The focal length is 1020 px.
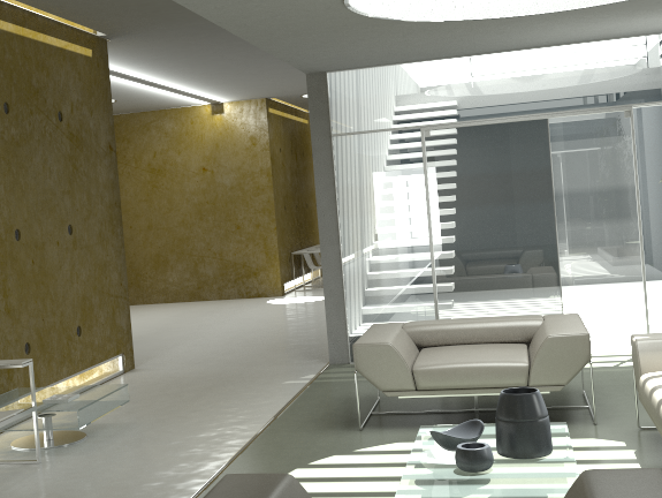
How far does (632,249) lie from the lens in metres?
9.02

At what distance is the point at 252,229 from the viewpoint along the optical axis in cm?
1696

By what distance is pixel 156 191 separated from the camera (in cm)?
1720

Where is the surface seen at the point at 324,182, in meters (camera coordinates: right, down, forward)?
(-0.07, -0.61, 9.47)

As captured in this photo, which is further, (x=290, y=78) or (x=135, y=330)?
(x=290, y=78)

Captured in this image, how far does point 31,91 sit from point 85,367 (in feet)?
8.13

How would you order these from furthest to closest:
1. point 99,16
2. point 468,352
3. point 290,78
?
point 290,78, point 99,16, point 468,352

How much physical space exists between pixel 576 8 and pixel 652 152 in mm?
8183

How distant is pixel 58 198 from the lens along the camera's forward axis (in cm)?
863

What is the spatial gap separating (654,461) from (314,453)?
6.26 feet

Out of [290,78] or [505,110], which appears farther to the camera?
[290,78]

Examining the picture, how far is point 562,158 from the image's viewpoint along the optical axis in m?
9.07

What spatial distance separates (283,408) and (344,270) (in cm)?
216

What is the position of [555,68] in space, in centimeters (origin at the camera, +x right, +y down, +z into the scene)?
(194, -157, 908)

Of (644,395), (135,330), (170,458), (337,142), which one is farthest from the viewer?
(135,330)

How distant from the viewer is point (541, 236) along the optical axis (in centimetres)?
914

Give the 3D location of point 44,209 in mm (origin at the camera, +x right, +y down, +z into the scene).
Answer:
(-2392, -331, 8353)

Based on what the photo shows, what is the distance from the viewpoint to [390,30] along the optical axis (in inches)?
292

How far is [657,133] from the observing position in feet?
48.7

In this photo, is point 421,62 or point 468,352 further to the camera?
point 421,62

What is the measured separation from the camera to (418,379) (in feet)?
21.8

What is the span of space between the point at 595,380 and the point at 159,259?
1060cm

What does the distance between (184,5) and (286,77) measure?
28.6 feet
